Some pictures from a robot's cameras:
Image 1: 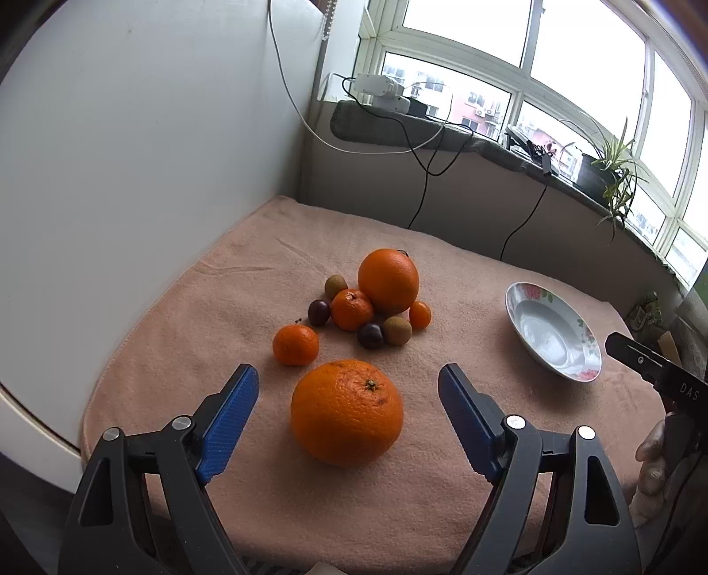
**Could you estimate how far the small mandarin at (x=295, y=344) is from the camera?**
About 20.2 cm

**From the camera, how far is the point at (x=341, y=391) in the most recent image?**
About 14.9 cm

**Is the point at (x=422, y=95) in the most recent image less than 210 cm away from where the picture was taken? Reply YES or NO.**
YES

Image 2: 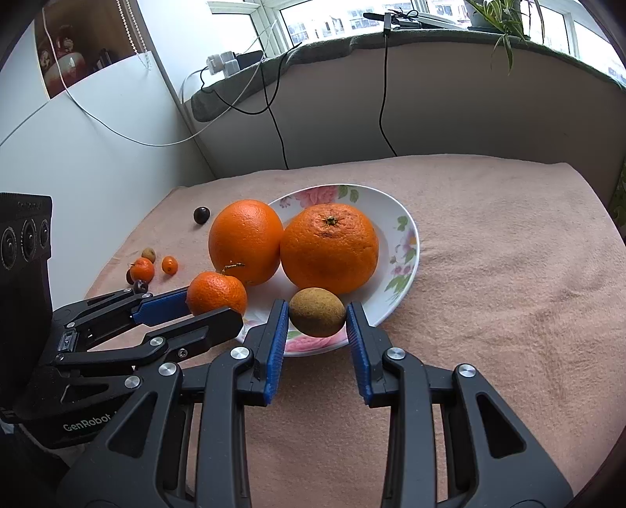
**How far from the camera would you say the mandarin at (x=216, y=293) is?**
About 12.7 cm

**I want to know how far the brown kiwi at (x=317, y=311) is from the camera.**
About 11.5 cm

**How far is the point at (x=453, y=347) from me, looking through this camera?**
About 12.9 cm

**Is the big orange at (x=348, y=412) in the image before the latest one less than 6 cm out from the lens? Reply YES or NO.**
NO

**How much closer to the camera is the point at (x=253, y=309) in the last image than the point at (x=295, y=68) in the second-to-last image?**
14.6 cm

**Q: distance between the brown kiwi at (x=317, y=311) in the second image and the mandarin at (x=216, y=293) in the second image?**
About 5.9 cm

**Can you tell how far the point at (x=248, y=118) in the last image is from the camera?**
About 47.0 cm

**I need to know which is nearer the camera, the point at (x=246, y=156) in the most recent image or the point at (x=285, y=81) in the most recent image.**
The point at (x=285, y=81) in the most recent image

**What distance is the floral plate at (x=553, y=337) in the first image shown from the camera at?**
About 30.0 cm

